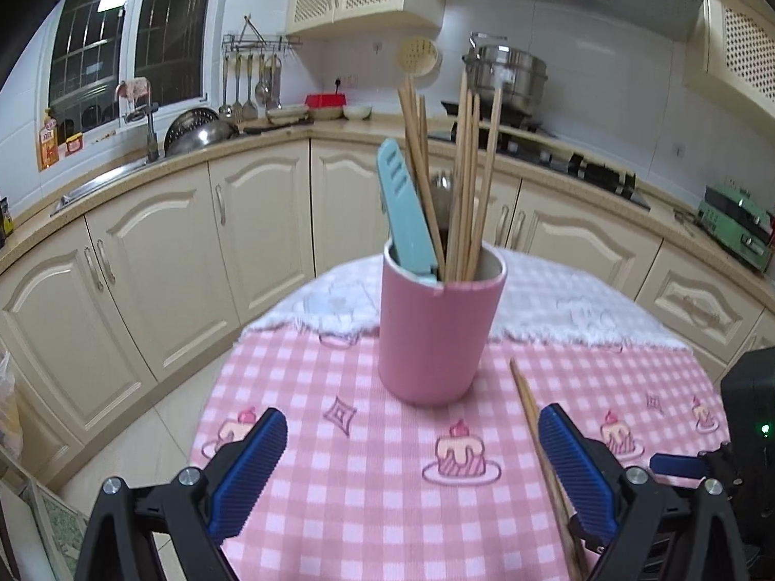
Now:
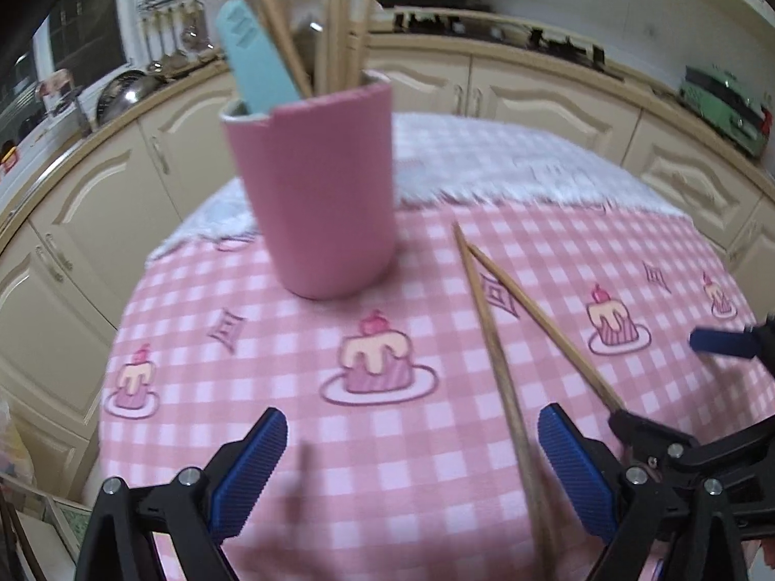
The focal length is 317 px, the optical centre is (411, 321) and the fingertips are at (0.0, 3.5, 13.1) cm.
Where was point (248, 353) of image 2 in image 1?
[360, 437]
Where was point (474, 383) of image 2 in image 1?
[524, 475]
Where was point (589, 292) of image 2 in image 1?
[603, 416]
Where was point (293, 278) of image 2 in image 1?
[404, 388]
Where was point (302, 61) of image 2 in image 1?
[436, 220]
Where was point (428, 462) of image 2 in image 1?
[494, 523]
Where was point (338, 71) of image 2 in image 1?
[464, 238]
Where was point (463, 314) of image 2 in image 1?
[518, 429]
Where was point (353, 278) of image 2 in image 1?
[446, 395]
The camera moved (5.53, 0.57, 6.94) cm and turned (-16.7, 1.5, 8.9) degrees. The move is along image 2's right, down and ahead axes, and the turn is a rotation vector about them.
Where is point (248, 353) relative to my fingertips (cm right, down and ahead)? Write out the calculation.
In image 1: (360, 437)
Lens distortion: too large to triangulate
Depth by eye ~ 15.4 cm
Right of the camera ~ -8.8 cm
Down from the camera ~ 1.7 cm
Offset = (right, down, depth) - fingertips = (-8.8, 1.7, 15.4) - (0.0, 3.5, 13.1) = (-8.8, -1.8, 2.3) cm
Between the fingers? no
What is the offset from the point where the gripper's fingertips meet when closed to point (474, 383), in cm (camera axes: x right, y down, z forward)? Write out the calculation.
In image 1: (524, 475)
Lens distortion: too large to triangulate
Depth by eye ~ 14.8 cm
Right of the camera = (x - centre x) * depth / focal length = (474 - 411) * 14.8 / 317 = 2.9 cm
Down from the camera = (y - centre y) * depth / focal length = (383 - 321) * 14.8 / 317 = 2.9 cm
Offset = (right, down, depth) - fingertips = (2.9, 2.9, 14.8) - (0.0, 3.5, 13.1) = (2.9, -0.6, 1.7) cm
Between the fingers? no
